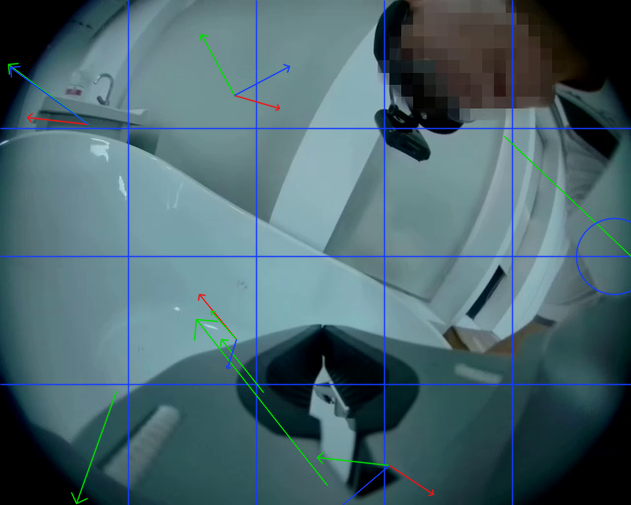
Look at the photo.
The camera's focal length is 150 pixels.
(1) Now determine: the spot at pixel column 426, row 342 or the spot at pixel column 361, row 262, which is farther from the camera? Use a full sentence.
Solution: As for the spot at pixel column 426, row 342 and the spot at pixel column 361, row 262, the farther away is the spot at pixel column 361, row 262.
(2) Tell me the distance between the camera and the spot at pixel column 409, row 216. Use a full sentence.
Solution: The spot at pixel column 409, row 216 is at a depth of 0.630 metres.
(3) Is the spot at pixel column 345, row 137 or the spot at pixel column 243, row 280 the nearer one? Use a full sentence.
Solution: Of the spot at pixel column 345, row 137 and the spot at pixel column 243, row 280, the camera is closer to the spot at pixel column 345, row 137.
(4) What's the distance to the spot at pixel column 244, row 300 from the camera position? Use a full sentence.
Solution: The camera sees the spot at pixel column 244, row 300 at a depth of 0.446 metres.
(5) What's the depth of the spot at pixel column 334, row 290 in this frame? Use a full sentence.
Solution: The camera depth at the spot at pixel column 334, row 290 is 0.465 metres.
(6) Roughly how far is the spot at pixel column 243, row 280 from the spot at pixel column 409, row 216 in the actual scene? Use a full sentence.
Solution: The real-world distance between the spot at pixel column 243, row 280 and the spot at pixel column 409, row 216 is approximately 0.743 metres.
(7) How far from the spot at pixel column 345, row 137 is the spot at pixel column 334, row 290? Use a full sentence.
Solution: Taking depth into account, the spot at pixel column 334, row 290 and the spot at pixel column 345, row 137 are 0.468 metres apart.
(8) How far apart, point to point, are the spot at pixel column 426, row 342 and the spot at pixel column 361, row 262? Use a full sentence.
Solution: The 3D distance between the spot at pixel column 426, row 342 and the spot at pixel column 361, row 262 comes to 0.437 metres.
